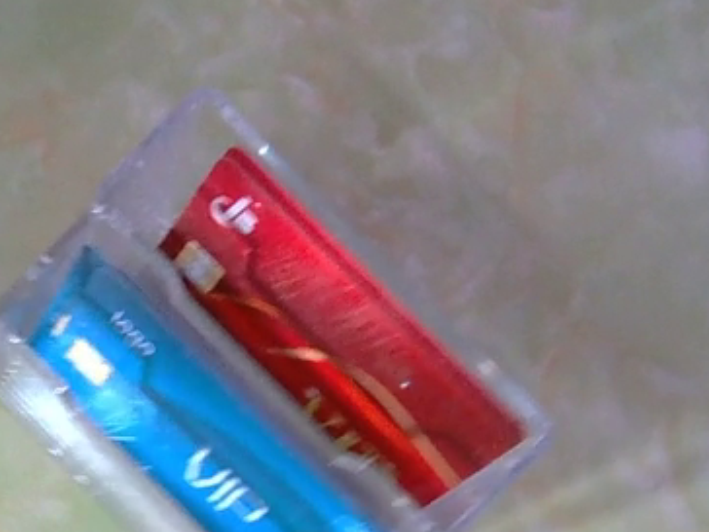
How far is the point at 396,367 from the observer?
0.522ft

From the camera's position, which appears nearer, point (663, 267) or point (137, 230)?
point (137, 230)

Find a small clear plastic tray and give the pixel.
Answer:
[135, 166]

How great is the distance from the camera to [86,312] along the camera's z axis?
16.9cm

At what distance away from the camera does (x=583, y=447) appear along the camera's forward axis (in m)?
0.220

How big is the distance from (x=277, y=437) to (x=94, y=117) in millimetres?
113

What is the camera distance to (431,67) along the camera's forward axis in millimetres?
237

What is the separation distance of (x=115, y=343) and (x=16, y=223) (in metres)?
0.062

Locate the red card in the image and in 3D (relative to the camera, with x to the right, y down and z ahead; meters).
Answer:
[335, 361], at (-0.004, 0.020, 0.160)

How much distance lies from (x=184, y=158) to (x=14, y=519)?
0.355 feet

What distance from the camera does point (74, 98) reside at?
0.217 meters

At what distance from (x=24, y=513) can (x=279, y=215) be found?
0.109m

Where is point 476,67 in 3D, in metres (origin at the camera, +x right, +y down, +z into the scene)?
(0.037, -0.061, 0.239)

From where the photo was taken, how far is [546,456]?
0.715 ft

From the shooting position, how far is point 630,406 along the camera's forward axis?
22.5 centimetres

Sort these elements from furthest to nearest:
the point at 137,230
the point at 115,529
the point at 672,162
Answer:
the point at 672,162 → the point at 115,529 → the point at 137,230

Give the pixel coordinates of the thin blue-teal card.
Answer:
(199,449)

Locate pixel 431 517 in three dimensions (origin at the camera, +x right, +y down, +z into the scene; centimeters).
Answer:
(1.6, 5.3, 15.7)

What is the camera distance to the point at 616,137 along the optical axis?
0.794 feet
